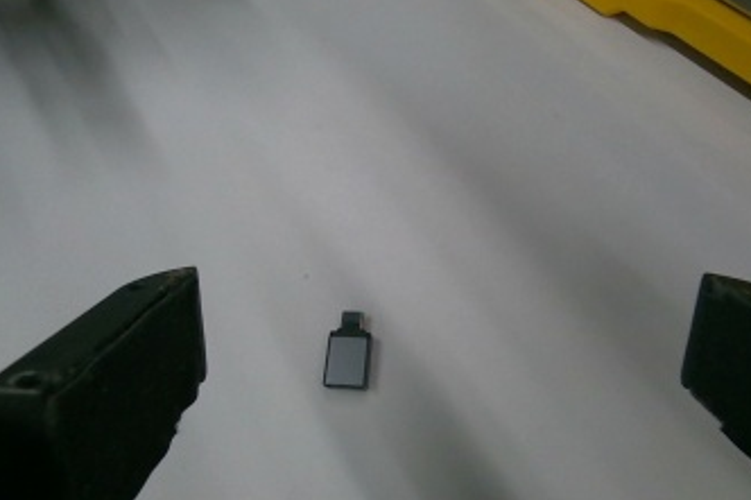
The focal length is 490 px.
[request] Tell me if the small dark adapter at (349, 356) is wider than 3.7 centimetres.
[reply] no
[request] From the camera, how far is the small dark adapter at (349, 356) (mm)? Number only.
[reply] 164
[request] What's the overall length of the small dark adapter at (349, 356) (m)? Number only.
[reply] 0.026
